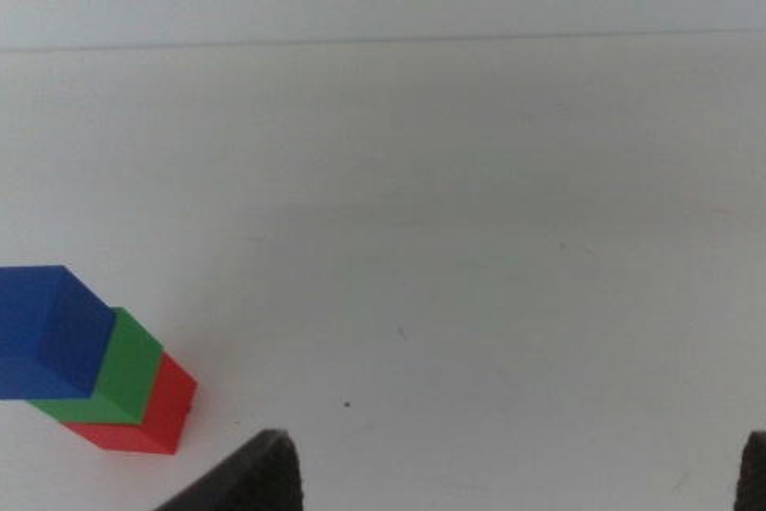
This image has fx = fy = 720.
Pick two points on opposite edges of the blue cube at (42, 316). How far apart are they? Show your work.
Actual size: about 7.1 cm
Edges: (42, 267), (42, 398)
Size in pixels = 398 - 267 = 131 px
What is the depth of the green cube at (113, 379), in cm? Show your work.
Actual size: about 6.3 cm
Edges: (76, 422), (151, 337)
Size in pixels = sqrt((151 - 76)^2 + (422 - 337)^2) = 113 px
Depth = focal length * actual size / size in pixels = 720 * 6.3 / 113 = 40.1 cm
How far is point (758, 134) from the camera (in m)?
0.55
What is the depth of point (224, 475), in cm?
9.8
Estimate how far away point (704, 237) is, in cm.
50.9
